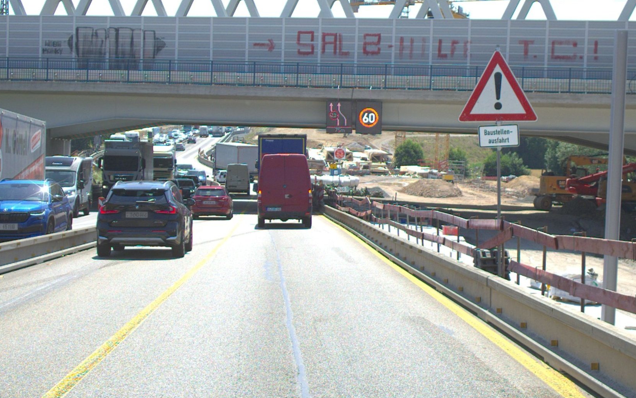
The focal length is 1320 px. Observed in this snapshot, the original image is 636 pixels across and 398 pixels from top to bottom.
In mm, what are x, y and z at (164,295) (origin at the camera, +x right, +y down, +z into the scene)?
(-2124, 1325, 18299)

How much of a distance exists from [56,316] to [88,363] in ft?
13.4

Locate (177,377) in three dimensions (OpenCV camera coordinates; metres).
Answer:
(-1.12, 1.42, 10.56)

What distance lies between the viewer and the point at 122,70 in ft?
242

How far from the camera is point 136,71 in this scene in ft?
242

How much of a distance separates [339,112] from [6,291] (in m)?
50.4

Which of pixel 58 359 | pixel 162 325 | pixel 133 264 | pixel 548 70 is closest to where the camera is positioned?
pixel 58 359

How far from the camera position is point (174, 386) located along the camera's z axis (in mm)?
10067

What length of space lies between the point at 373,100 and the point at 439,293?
162 feet

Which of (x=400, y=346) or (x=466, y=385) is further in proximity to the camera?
(x=400, y=346)

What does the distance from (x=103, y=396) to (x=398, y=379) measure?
2435mm

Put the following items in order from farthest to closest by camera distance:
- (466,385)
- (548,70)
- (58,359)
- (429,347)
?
(548,70) → (429,347) → (58,359) → (466,385)

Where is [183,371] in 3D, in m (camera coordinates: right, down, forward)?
(-1.10, 1.41, 10.84)

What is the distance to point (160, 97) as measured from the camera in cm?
7198

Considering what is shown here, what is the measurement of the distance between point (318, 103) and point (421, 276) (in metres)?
48.3

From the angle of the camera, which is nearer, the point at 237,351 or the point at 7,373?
the point at 7,373

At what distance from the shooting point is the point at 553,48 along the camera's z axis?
79.1 meters

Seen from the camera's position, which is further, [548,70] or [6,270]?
[548,70]

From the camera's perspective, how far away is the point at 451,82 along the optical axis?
7046cm

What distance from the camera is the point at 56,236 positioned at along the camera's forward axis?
3084 cm

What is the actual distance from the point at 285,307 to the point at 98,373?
6.31m

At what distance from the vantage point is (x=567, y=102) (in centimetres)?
6657

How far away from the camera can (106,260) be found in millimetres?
26118
